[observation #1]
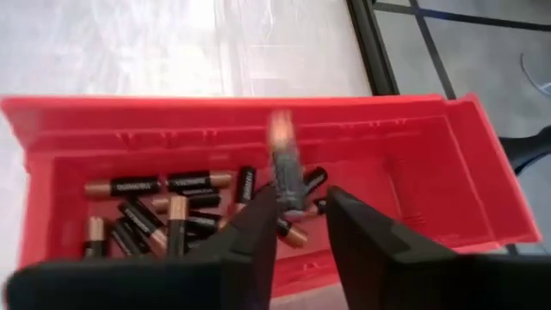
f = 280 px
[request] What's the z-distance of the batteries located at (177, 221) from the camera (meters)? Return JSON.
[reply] {"value_m": 0.193}
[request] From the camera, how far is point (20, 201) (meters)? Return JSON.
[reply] {"value_m": 0.193}
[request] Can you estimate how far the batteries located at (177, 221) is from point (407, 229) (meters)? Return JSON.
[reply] {"value_m": 0.161}
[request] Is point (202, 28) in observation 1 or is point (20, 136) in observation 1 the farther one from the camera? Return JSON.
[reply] {"value": "point (202, 28) in observation 1"}
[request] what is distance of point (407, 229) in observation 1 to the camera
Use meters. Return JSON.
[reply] {"value_m": 0.070}
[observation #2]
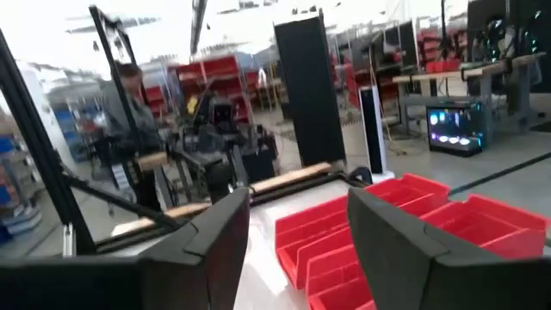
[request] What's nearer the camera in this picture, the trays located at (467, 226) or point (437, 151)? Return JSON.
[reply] {"value": "trays located at (467, 226)"}
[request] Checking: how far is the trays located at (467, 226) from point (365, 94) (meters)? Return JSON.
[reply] {"value_m": 2.150}
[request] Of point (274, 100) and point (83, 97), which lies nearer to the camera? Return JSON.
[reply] {"value": "point (83, 97)"}
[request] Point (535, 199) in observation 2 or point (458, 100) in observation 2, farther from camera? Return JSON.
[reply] {"value": "point (458, 100) in observation 2"}
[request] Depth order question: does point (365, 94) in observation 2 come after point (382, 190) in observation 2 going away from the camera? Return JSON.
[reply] {"value": true}
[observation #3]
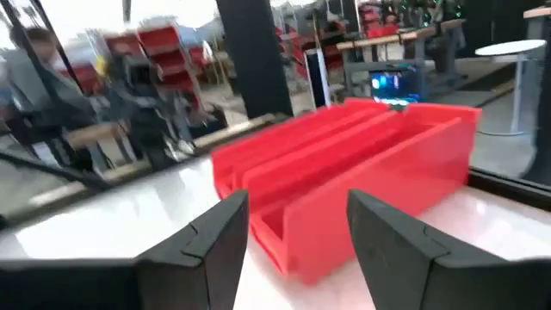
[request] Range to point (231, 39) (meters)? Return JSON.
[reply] {"value_m": 2.584}
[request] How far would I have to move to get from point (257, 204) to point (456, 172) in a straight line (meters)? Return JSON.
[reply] {"value_m": 0.260}
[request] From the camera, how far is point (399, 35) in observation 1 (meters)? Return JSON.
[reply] {"value_m": 1.804}
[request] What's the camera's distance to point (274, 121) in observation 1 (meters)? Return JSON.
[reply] {"value_m": 0.174}
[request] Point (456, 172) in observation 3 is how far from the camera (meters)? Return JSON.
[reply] {"value_m": 0.360}
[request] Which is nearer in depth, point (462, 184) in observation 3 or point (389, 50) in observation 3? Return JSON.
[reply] {"value": "point (462, 184) in observation 3"}
